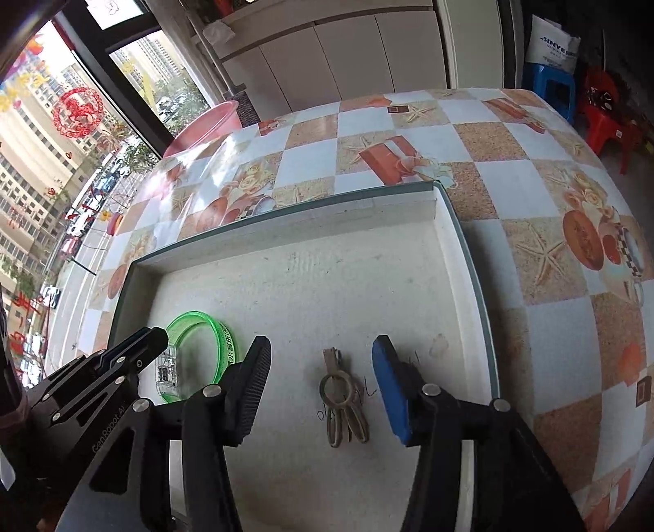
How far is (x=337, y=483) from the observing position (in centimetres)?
10.4

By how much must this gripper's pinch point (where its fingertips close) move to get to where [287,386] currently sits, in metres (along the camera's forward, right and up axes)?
(0.010, -0.021, -0.027)

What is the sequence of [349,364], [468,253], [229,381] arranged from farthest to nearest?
[349,364], [468,253], [229,381]

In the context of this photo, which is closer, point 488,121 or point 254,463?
point 254,463

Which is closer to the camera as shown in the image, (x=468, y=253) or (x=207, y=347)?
(x=468, y=253)

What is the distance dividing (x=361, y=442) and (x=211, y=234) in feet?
0.582

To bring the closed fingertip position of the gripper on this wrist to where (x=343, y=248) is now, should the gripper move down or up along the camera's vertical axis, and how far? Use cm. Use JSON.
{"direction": "up", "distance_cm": 5.8}

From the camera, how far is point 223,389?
0.079 metres

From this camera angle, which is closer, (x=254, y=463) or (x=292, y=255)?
(x=254, y=463)

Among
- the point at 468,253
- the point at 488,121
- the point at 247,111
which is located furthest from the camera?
the point at 247,111

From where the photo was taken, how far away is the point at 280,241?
0.612 feet

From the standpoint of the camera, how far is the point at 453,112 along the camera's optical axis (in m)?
0.209

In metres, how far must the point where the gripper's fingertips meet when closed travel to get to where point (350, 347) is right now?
0.019

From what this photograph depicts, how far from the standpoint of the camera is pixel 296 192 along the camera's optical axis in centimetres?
21.9

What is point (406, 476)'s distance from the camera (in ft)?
0.313

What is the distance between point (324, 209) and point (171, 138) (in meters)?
1.181

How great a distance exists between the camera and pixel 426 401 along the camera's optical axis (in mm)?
70

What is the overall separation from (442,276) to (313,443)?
12.4 cm

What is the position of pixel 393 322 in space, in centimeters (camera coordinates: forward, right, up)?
(13.8, 4.1, -2.4)

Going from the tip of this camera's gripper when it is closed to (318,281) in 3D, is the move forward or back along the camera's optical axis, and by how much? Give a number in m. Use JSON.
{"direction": "forward", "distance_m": 0.036}

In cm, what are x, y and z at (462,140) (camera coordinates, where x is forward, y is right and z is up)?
(18.7, 13.8, 13.5)

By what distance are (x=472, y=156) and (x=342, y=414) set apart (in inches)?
8.91

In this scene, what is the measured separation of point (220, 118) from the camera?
0.894 meters

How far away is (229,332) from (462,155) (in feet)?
0.798

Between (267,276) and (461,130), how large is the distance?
0.237m

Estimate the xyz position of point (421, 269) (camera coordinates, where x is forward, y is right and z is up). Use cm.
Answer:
(14.7, 6.3, 0.7)

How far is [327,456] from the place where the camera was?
0.113 m
